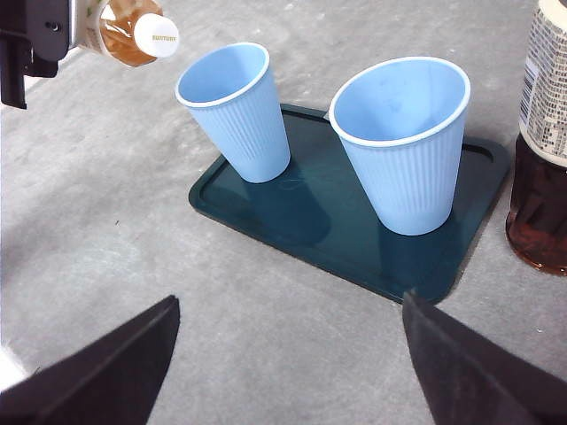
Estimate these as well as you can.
<question>one word, left or right: which side of the bottle at pixel <130, 31> is the tray at pixel <314, 212> on in the picture?</question>
<answer>right</answer>
<question>In the camera image, which side of the blue cup at pixel <399, 114> is the gripper on: left or right?</question>
<answer>left</answer>
<question>fingertips short of the bottle at pixel <130, 31> after moving the gripper 390 millimeters forward?</question>
<answer>No</answer>
<question>Up or down: which image direction moves the gripper away from the bottle at pixel <130, 31>?</question>
<answer>down</answer>
<question>In the image, to move the tray at pixel <314, 212> to the bottle at pixel <130, 31>, is the direction down or up?</question>
<answer>up</answer>
